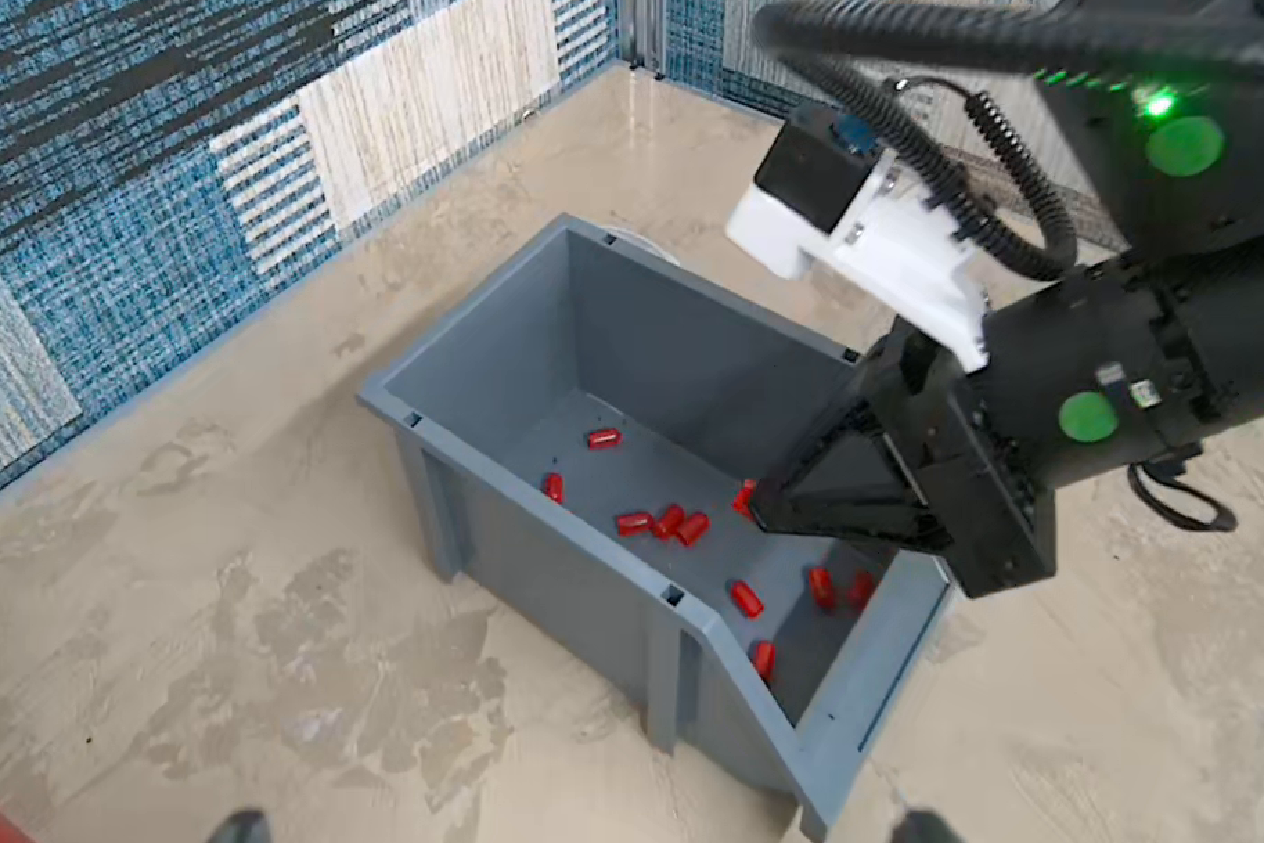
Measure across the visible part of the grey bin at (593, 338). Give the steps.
Physical size ~ 25.4 cm
Edges: (414, 345), (923, 651)
Apparent size = sqrt((923 - 414)**2 + (651 - 345)**2) = 594 px
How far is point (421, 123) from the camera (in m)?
0.725
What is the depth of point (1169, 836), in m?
0.381
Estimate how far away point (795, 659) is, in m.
0.439
